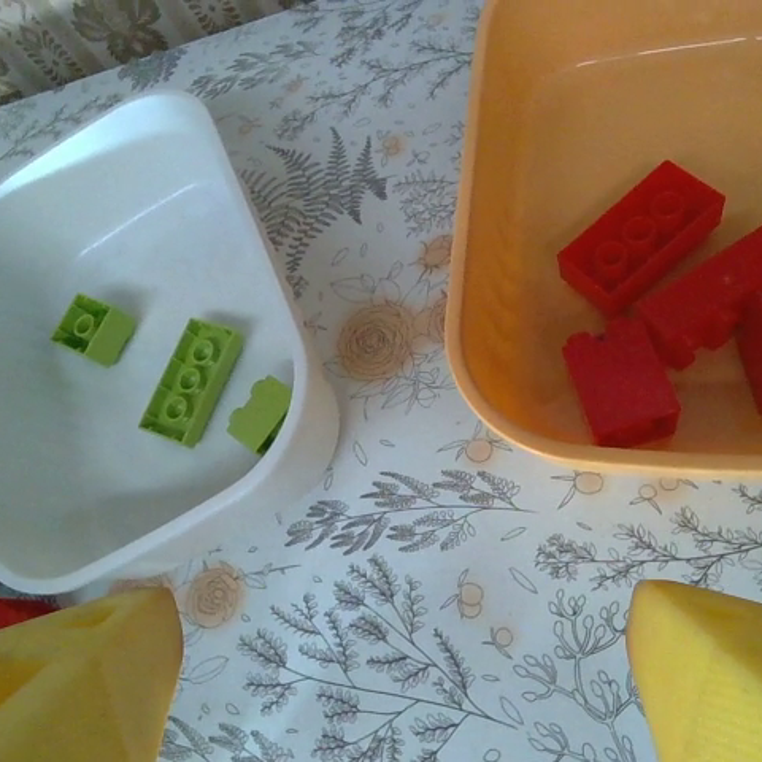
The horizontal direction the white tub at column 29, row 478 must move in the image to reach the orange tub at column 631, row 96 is right.
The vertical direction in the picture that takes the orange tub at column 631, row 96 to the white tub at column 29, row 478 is down.
